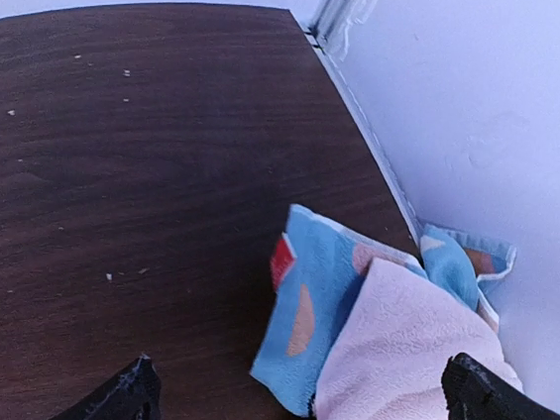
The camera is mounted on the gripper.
Is it point x=257, y=175 or point x=140, y=199 that's farther from the camera?
Answer: point x=257, y=175
I want to know how far point x=458, y=148 is from point x=257, y=175. Use centimetres.
Answer: 20.3 cm
Could you estimate how far point x=167, y=47 is from the camera in centimetres?
Answer: 30.2 cm
Guess how far point x=204, y=119 is from the lens. Use centimetres.
Answer: 27.5 cm
